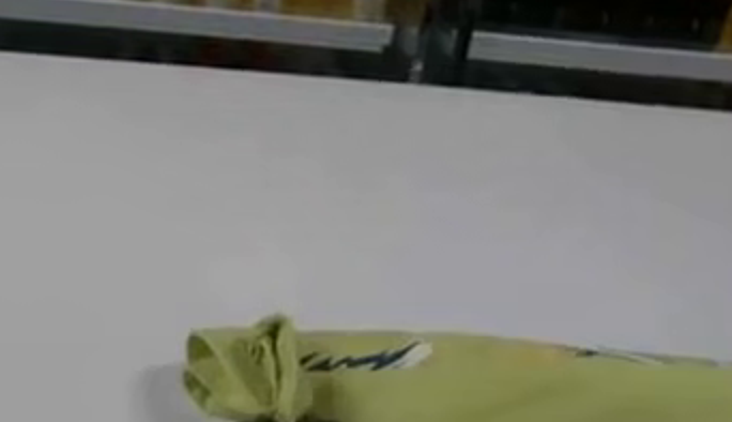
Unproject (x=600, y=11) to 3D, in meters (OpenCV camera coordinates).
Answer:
(0.344, -0.297, 1.160)

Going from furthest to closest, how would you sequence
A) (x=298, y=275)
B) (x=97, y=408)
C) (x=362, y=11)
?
(x=362, y=11) > (x=298, y=275) > (x=97, y=408)

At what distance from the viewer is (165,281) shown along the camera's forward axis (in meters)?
0.296

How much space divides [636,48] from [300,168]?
0.886 metres

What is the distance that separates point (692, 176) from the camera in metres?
0.517

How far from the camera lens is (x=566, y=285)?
360mm

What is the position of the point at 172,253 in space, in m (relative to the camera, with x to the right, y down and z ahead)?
(-0.090, 0.020, 0.317)

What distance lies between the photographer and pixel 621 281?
0.373 metres

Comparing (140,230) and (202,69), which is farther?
(202,69)

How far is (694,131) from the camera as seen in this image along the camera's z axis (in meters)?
0.604

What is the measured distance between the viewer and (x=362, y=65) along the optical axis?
1182 millimetres

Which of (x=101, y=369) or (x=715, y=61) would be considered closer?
(x=101, y=369)

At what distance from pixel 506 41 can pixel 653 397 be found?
2.953ft

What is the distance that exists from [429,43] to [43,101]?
0.656 meters

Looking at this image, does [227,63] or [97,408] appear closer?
[97,408]

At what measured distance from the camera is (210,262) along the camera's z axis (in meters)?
0.317

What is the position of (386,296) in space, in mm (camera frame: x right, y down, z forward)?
(8, 38, 320)

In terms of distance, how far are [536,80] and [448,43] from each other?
1.313 ft

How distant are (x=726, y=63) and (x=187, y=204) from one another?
1074 mm

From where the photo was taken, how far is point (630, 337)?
331 mm

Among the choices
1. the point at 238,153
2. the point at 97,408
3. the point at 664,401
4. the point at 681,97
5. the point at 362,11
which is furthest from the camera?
the point at 681,97

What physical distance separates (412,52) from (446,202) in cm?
63.7

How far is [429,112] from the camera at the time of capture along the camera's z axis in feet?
1.770
